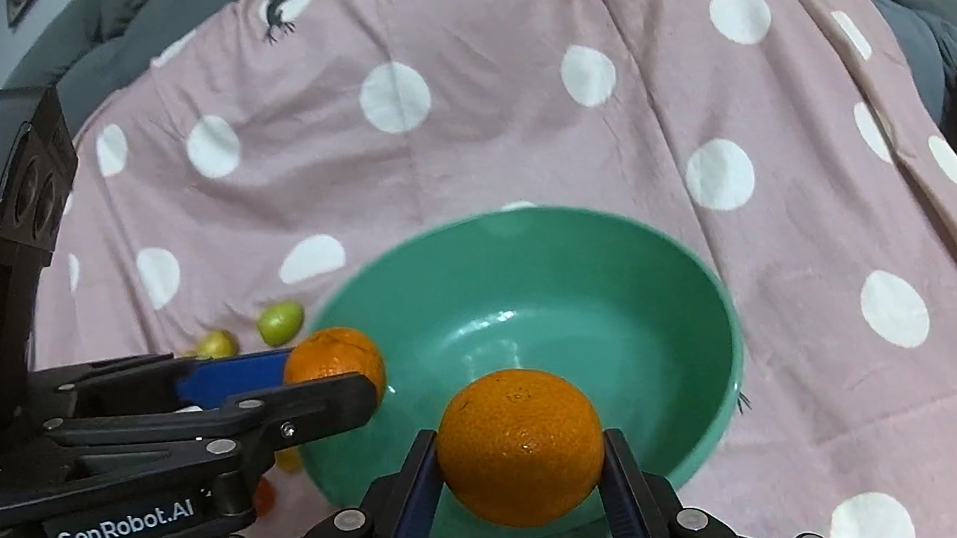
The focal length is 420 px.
Work out how far the pink dotted cloth at x=644, y=56 is from the camera's viewpoint. Report lengths in cm. Answer in a sentence.
Answer:
It's about 35 centimeters away.
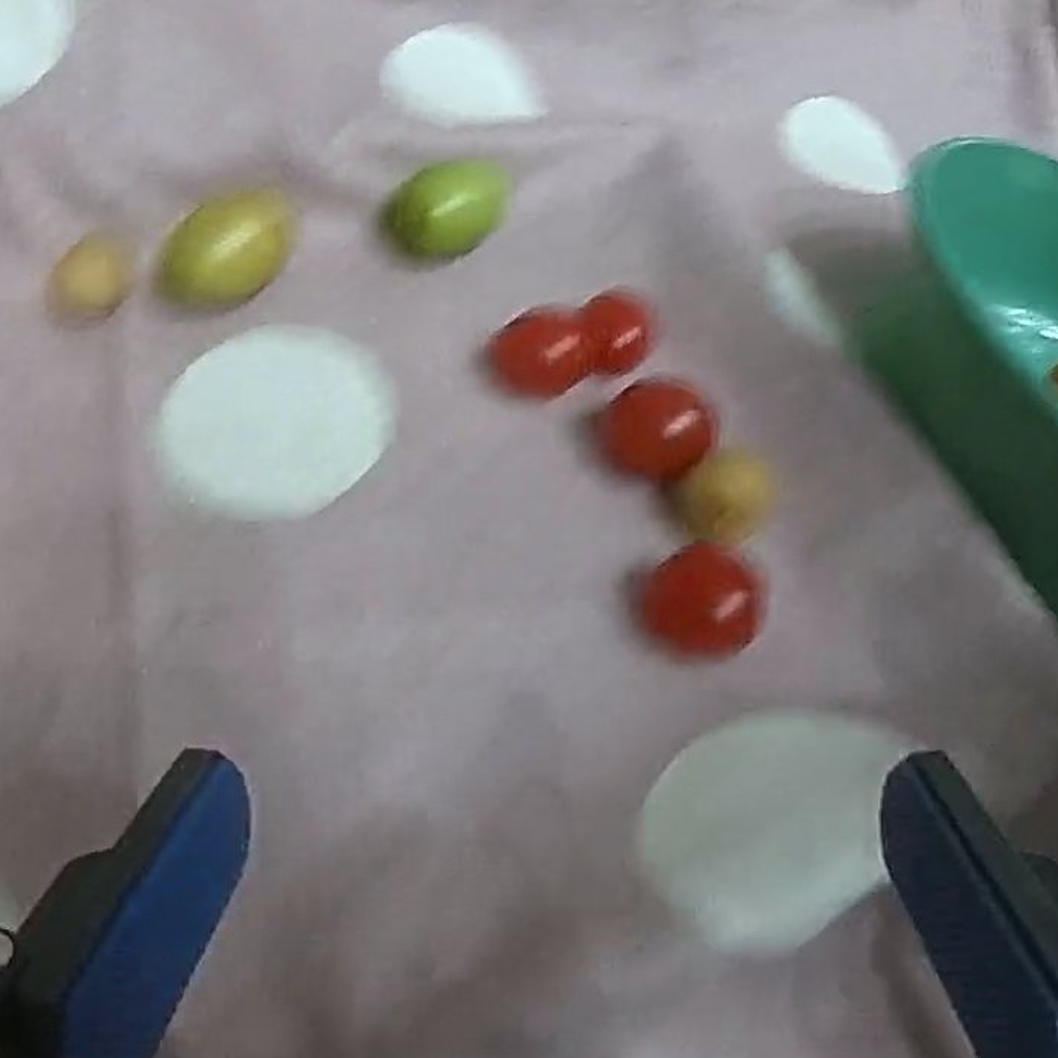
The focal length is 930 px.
Work out how far the red tomato at x=703, y=602 is from the camera's viewpoint. Report lengths in cm. Answer in a sentence.
Answer:
It's about 23 centimeters away.
